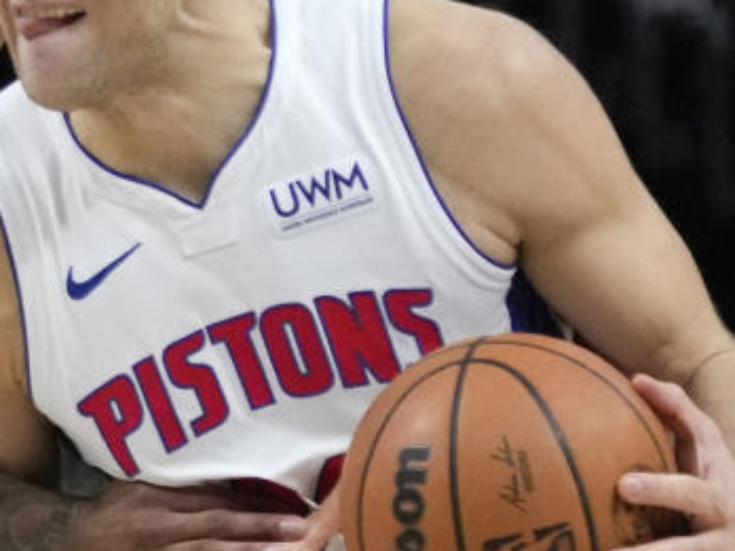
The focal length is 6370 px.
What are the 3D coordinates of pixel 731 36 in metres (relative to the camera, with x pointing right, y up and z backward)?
(1.79, 1.17, -31.33)

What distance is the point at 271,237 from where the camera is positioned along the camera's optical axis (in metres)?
8.12

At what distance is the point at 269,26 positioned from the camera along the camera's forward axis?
333 inches

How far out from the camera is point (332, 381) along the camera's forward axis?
26.6 feet

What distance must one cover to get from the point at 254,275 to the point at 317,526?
1.48 ft

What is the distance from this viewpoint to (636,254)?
26.7 ft

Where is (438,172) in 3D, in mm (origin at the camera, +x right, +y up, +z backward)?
(90, 131, -8094)

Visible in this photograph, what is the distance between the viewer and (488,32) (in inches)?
321

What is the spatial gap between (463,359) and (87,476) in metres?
1.04

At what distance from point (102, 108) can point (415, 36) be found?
1.37ft

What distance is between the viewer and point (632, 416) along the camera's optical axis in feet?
24.8

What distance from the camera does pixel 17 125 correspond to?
8.41 meters

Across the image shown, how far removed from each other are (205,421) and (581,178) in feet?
1.89

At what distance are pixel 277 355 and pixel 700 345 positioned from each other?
542 mm

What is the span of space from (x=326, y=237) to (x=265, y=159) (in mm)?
156

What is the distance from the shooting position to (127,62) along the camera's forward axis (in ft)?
26.6

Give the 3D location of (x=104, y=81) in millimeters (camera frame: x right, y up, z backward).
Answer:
(-334, 247, -8092)

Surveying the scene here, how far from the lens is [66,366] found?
8.25 m
